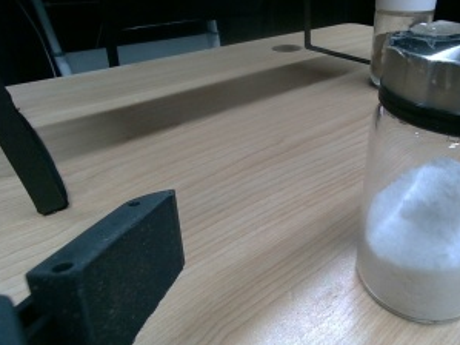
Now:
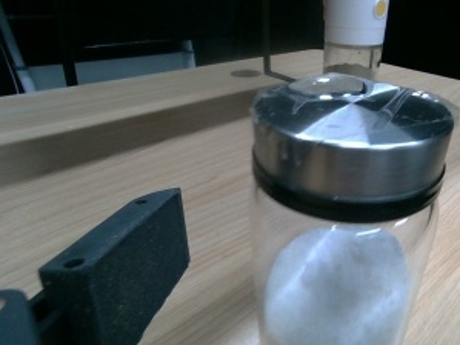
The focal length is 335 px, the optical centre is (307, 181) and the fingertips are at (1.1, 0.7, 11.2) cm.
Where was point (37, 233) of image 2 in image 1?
[137, 188]
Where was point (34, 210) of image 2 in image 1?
[128, 170]
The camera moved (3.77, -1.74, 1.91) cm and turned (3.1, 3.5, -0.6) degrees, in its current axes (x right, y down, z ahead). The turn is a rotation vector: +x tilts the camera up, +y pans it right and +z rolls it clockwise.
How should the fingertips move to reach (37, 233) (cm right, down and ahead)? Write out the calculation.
Match in image 1: (137, 188)
Lens distortion: small
With the camera's turn undone = (137, 188) rotated by (-3.1, -3.5, 0.6) degrees = (110, 205)
Parallax in x = 110 - 37 = 73 px
Pixels from centre = 110 - 307 = -197 px
Depth = (focal length · move right - pixels from centre · move ahead) / parallax = (335 · 3.77 - (-197) · 1.91) / 73 = (1262.95 - (-376.27)) / 73 = 1639.22 / 73 = 22.5 cm
Right of the camera ≈ -18.4 cm
Down from the camera ≈ 3.5 cm
From the fingertips = (right, down, depth) - fingertips = (-18.4, 3.5, 22.5) - (1.1, 0.7, 11.2) = (-19.5, 2.8, 11.3) cm
Between the fingers? no
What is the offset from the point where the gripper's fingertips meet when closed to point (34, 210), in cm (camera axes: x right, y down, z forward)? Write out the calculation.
Match in image 1: (128, 170)
Lens distortion: small
With the camera's turn undone = (128, 170) rotated by (-3.1, -3.5, 0.6) degrees = (101, 186)
Parallax in x = 101 - 34 = 67 px
Pixels from centre = 101 - 307 = -206 px
Depth = (focal length · move right - pixels from centre · move ahead) / parallax = (335 · 3.77 - (-206) · 1.91) / 67 = (1262.95 - (-393.46)) / 67 = 1656.41 / 67 = 24.7 cm
Right of the camera ≈ -20.4 cm
Down from the camera ≈ 2.1 cm
From the fingertips = (right, down, depth) - fingertips = (-20.4, 2.1, 24.7) - (1.1, 0.7, 11.2) = (-21.5, 1.4, 13.5) cm
Between the fingers? no
